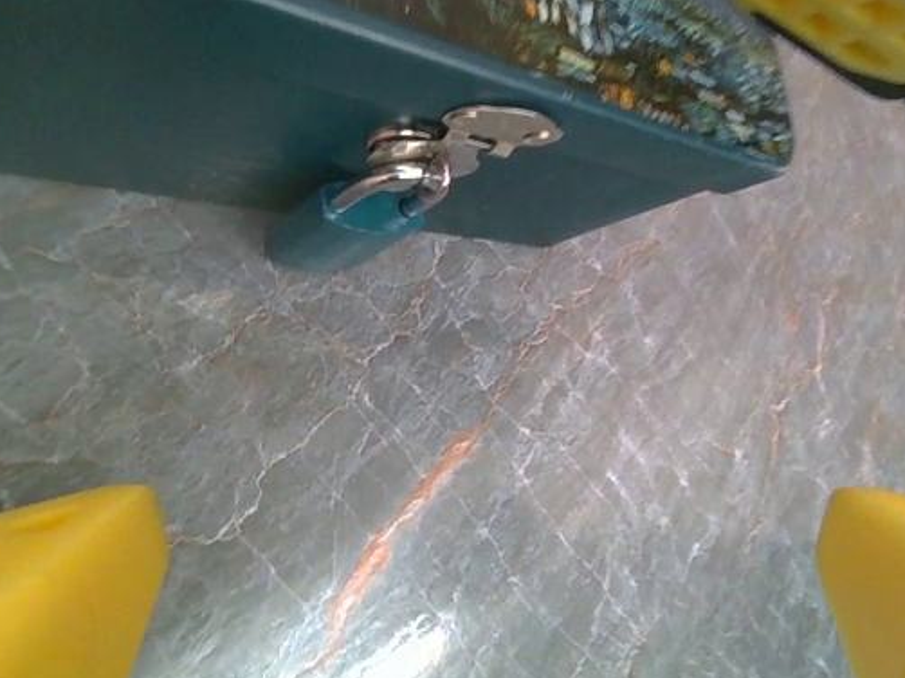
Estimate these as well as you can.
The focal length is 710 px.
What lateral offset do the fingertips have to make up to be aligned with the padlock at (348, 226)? left by 1.1 in
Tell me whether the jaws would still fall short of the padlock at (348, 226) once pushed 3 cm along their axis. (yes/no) yes
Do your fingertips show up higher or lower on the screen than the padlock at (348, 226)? lower
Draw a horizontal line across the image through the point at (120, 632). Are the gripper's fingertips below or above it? above
